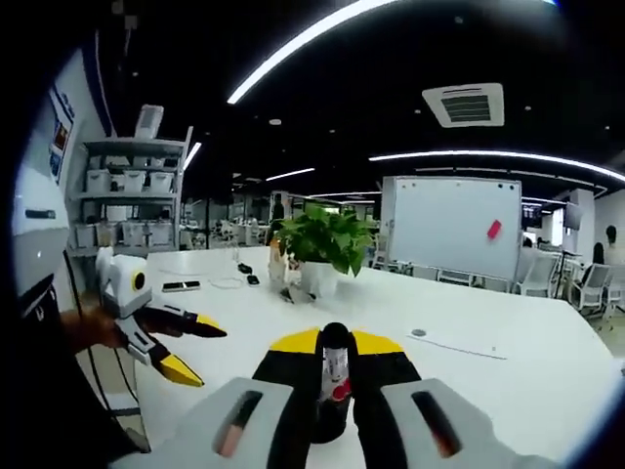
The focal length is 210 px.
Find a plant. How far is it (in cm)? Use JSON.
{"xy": [319, 236], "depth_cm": 70.0}
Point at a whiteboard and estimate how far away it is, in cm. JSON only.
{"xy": [445, 215], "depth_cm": 119.6}
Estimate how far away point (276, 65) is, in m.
1.606
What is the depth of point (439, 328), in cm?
48.5
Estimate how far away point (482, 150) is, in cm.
285.5
